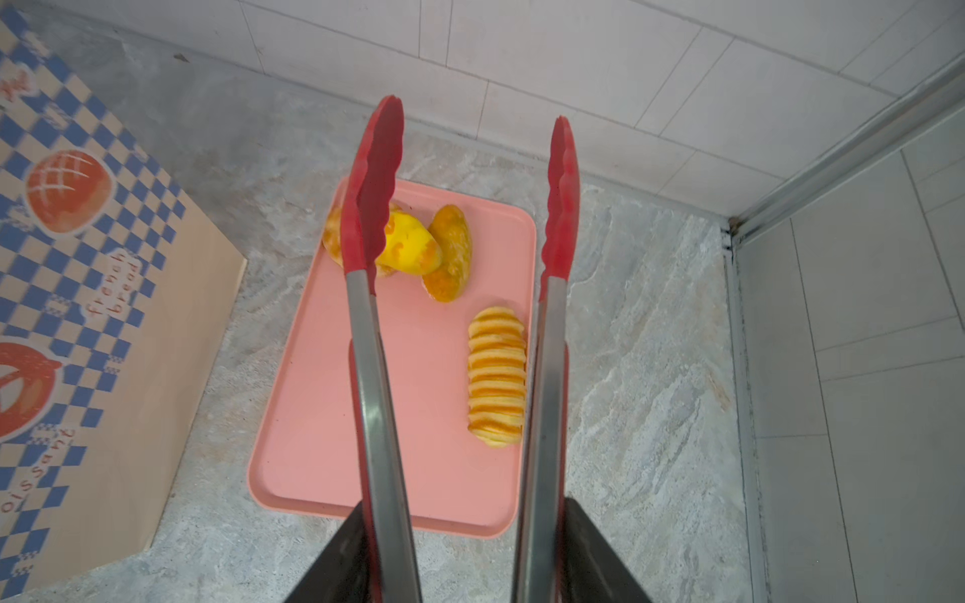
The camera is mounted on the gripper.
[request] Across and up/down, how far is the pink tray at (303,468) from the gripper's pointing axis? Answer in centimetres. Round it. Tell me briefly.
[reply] Go 16 cm left and 18 cm down.
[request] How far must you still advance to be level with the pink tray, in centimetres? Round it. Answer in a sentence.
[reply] The fingertips would come level with the pink tray after a forward move of 18 cm.
